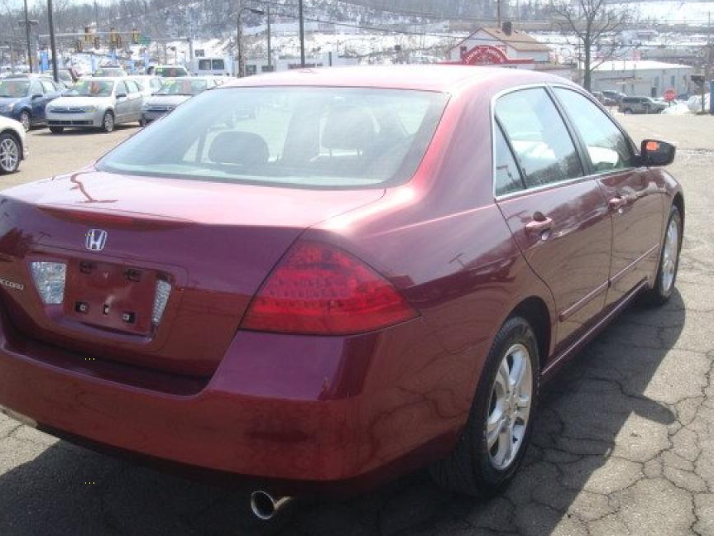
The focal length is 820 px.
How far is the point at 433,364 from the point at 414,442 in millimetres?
253

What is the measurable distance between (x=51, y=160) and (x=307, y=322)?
14800 mm

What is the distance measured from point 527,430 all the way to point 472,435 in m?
0.54

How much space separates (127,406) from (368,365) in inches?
29.8

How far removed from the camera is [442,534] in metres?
2.94

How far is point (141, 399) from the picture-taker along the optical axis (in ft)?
8.02

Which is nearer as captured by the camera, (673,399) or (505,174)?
(505,174)

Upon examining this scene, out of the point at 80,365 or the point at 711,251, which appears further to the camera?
the point at 711,251

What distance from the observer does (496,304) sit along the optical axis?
2910mm

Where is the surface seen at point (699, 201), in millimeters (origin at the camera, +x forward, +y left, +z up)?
(10286, -4286, 834)

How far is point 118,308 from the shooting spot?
2.54 metres

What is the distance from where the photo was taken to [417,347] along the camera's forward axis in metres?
2.51

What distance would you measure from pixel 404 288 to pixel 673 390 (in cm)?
241

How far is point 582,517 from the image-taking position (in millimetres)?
3066

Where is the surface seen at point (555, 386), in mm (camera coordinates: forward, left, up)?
(4355, -1053, -630)

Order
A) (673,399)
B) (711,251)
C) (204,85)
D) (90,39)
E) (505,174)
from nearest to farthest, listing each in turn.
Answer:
1. (505,174)
2. (673,399)
3. (711,251)
4. (204,85)
5. (90,39)

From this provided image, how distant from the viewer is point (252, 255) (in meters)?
2.38

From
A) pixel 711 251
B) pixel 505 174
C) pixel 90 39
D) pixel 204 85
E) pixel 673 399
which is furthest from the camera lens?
pixel 90 39

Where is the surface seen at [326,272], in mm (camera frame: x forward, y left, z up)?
(2349, 88, -13)

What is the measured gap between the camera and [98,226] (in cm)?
258

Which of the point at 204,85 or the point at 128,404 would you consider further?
the point at 204,85

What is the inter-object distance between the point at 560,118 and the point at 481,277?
157 centimetres

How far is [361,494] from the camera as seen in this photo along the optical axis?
97.3 inches
